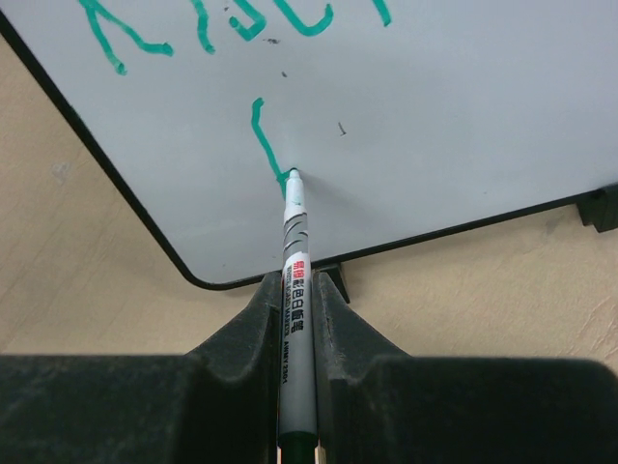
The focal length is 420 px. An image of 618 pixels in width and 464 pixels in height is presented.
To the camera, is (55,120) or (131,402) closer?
(131,402)

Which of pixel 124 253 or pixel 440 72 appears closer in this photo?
pixel 440 72

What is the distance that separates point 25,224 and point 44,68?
186 mm

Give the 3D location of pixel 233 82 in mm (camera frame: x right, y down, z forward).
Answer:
(-31, -61, 172)

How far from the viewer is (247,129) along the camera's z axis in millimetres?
187

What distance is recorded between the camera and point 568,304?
24.8cm

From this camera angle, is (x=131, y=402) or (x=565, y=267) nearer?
(x=131, y=402)

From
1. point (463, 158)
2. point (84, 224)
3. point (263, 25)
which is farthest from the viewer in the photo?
point (84, 224)

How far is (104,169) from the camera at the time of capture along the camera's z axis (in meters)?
0.192

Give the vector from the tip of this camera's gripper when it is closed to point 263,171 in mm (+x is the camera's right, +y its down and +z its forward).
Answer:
(-19, -47, 54)

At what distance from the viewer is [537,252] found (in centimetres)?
25.5

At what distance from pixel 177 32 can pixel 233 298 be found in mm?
167

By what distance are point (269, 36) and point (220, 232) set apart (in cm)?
10.5

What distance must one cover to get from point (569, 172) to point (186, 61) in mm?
198

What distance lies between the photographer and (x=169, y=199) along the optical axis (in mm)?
208

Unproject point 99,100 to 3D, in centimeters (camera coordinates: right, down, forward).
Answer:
(-8.5, -5.4, 17.0)

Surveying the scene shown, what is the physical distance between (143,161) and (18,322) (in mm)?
188

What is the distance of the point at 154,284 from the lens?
28.2 cm

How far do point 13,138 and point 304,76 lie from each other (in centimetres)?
26.3

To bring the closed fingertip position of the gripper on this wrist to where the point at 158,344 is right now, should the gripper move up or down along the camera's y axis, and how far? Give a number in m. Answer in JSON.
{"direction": "down", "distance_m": 0.057}

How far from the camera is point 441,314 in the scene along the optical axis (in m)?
0.256

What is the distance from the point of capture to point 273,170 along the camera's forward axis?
0.668 ft

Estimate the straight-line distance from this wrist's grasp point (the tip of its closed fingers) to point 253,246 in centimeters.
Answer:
9.2

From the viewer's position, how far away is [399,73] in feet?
0.581

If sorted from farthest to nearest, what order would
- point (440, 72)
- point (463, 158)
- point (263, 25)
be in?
point (463, 158), point (440, 72), point (263, 25)

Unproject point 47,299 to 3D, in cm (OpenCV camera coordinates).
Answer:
(-18.4, 4.7, 28.9)

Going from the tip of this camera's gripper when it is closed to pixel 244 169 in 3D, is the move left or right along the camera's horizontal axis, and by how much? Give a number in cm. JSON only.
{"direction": "left", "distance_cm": 2.7}
